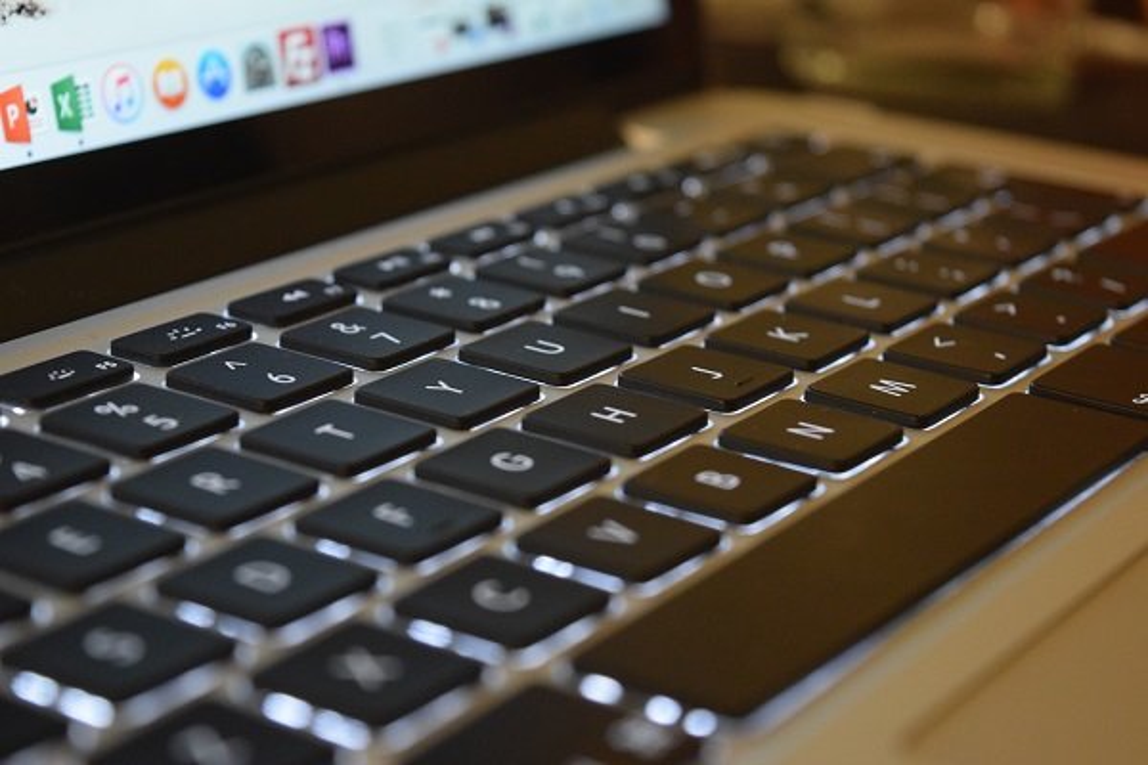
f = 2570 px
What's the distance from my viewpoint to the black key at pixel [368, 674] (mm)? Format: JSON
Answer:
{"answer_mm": 232}
